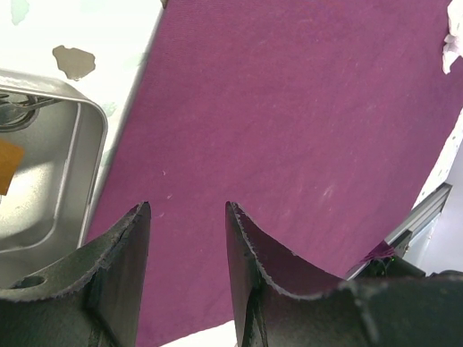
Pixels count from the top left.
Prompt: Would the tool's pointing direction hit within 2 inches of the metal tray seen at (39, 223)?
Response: No

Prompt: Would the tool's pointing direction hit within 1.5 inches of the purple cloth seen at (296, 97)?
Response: No

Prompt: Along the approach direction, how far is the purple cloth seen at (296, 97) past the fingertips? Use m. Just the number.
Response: 0.125

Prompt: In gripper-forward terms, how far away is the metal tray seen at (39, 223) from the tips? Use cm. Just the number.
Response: 0.7

